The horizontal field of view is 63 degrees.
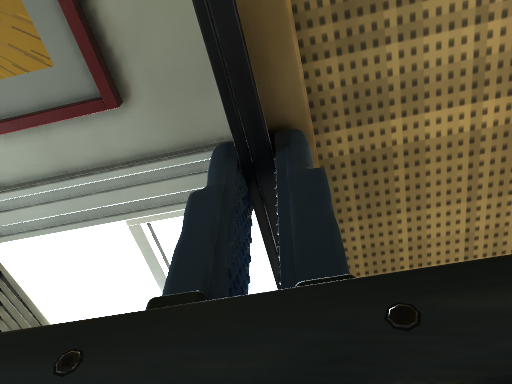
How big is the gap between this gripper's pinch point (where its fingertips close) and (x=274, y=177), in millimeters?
18

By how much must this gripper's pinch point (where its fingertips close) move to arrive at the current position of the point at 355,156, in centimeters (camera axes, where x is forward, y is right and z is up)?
(0.7, 3.5, 0.2)

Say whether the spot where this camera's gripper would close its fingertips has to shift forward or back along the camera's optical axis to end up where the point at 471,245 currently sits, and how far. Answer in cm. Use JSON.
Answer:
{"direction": "forward", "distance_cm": 2.9}

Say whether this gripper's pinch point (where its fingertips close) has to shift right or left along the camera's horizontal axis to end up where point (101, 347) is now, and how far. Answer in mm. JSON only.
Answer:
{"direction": "left", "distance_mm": 27}

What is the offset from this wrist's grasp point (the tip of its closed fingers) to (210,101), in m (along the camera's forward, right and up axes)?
(0.668, -0.092, 0.165)

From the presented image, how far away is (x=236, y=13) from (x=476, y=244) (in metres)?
0.142

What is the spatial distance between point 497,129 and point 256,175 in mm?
90

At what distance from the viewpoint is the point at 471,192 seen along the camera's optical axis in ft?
0.547

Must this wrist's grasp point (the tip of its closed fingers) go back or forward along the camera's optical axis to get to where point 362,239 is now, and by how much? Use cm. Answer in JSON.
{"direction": "forward", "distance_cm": 2.9}

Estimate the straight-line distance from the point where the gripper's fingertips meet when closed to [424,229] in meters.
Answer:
0.078

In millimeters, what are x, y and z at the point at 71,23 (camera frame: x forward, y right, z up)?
(717, -315, 288)

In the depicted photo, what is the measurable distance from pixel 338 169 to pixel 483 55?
0.061m

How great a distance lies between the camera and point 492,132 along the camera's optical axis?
0.152 meters

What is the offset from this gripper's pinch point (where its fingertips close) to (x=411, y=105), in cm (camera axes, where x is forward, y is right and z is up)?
(-0.5, 5.2, 1.9)

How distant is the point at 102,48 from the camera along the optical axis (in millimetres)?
769

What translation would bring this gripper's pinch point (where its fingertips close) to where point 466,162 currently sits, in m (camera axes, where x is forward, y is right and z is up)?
(0.007, 0.077, 0.000)

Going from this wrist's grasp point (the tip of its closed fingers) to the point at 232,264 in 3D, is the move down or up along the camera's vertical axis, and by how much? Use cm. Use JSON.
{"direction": "down", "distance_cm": 2.9}

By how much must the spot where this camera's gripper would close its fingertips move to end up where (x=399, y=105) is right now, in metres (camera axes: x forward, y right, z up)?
(-0.005, 0.048, 0.019)

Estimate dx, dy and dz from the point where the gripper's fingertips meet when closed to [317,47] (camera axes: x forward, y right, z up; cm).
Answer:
(-1.5, 1.7, 3.6)

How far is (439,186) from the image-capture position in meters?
0.165
